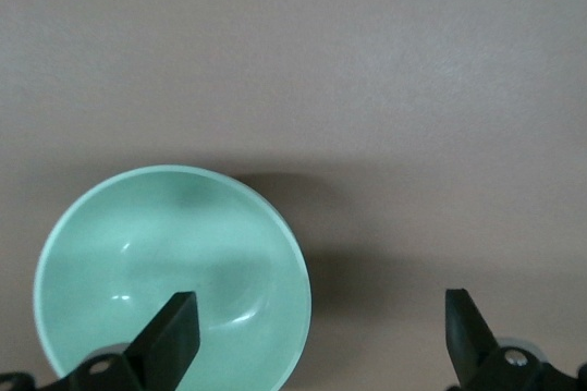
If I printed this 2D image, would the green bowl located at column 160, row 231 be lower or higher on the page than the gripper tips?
The green bowl located at column 160, row 231 is higher in the 2D image.
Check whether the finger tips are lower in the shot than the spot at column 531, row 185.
Yes.
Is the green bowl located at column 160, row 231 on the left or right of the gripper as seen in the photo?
Confirmed: left.
